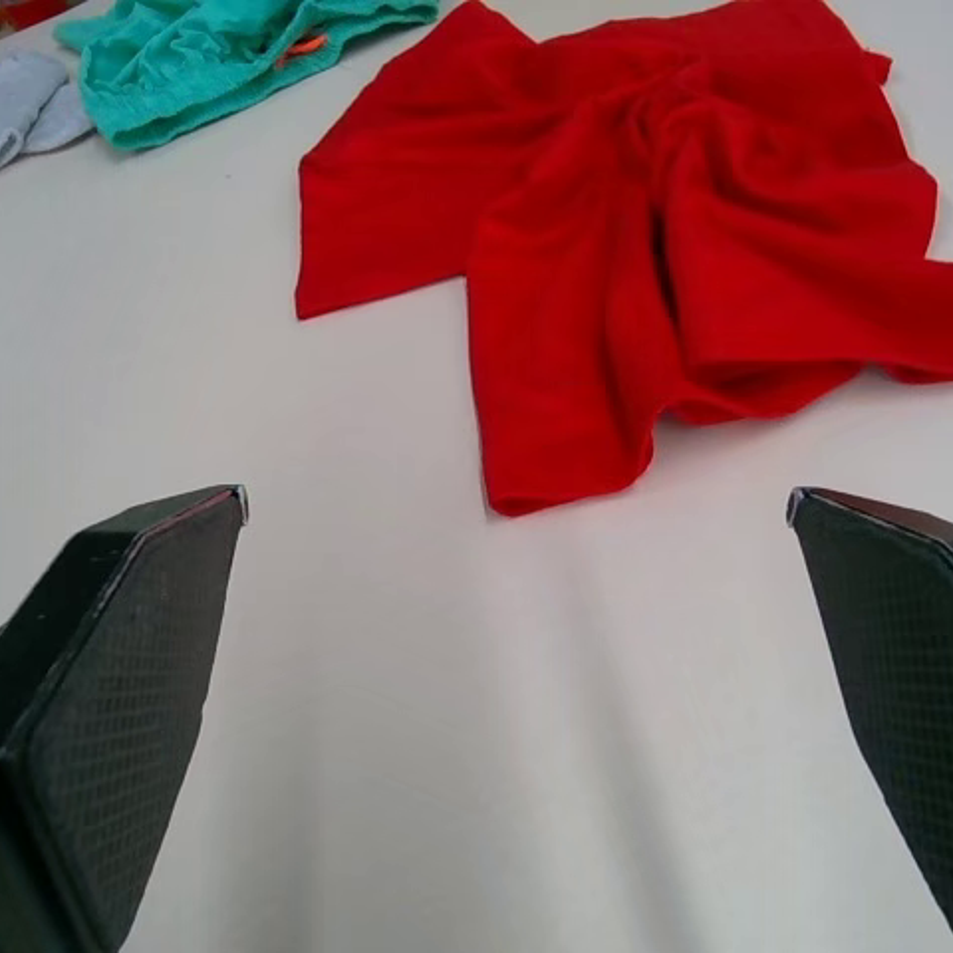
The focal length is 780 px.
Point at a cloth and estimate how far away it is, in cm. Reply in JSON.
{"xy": [683, 209], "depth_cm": 28.1}
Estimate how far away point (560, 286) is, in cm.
29.3
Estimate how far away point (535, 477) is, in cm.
24.6
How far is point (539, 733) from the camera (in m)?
0.20
